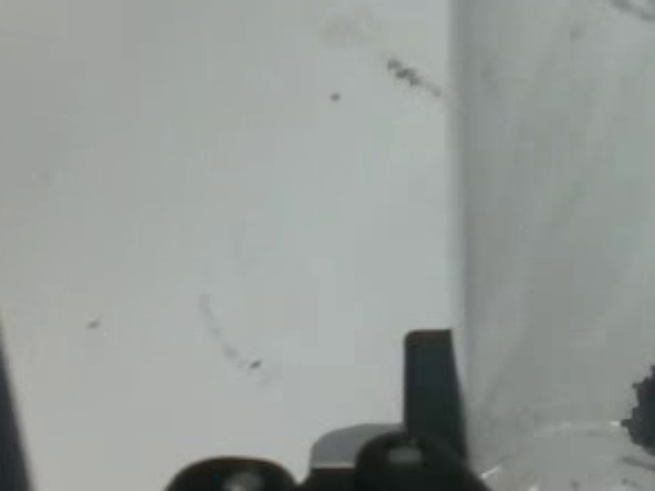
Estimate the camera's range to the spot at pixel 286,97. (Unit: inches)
Looks like 20.3 in.
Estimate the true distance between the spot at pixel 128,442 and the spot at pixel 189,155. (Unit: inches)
It comes to 4.4 in.
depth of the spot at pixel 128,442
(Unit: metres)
0.514 m.
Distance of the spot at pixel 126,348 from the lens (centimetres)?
53.0 cm.
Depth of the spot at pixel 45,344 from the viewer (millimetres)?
The depth is 564 mm.
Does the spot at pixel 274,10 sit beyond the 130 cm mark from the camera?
no
